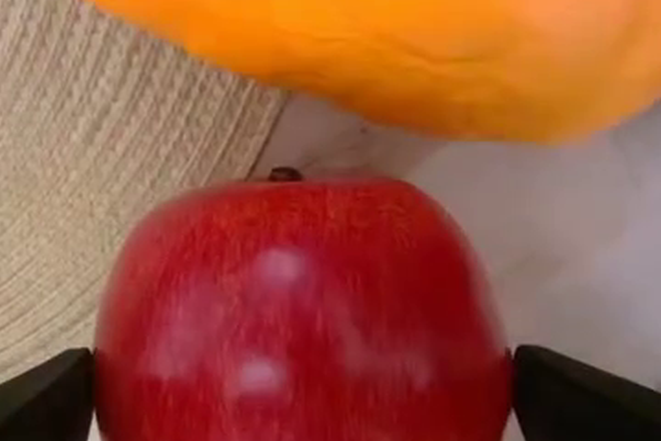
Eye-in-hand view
Operator: What does the arm have to do, in the gripper's frame, to bring its fingertips to the orange mango at <426, 28> (centimeters)? Answer in a sentence.
Robot: The orange mango at <426, 28> is 1.5cm to the right, 5.9cm up and 0.5cm back.
Operator: Fingertips to the red apple at <298, 377>, what's the distance (centimeters)? Tell me briefly.
Robot: Around 2.5cm, I'd say.
